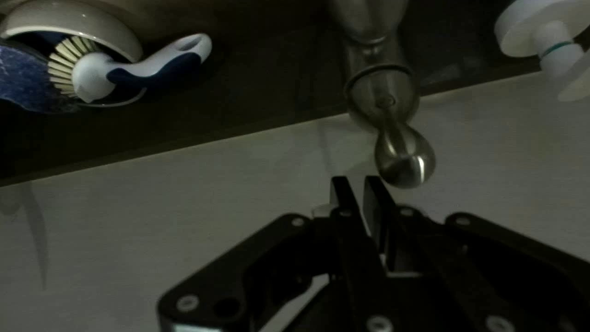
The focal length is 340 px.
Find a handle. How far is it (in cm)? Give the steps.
Pixel: (181, 56)
Opposite edges: (112, 82), (211, 48)
Apparent span = √((211 − 112)² + (82 − 48)²) = 105 px
Physical span ≈ 10.5 cm
Depth = focal length × physical span / apparent span = 340 × 10.5 / 105 = 34.0 cm
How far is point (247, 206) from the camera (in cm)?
36.3
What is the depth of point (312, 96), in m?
0.357
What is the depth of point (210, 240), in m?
0.364
